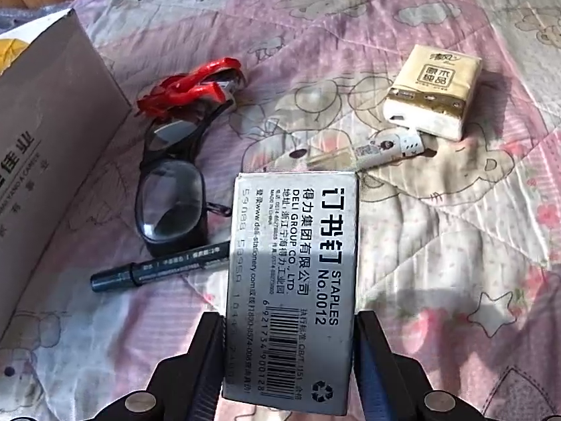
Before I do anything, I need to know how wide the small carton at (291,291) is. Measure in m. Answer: 0.036 metres
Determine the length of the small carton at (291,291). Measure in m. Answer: 0.068 metres
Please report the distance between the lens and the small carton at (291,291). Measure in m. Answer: 0.112 metres
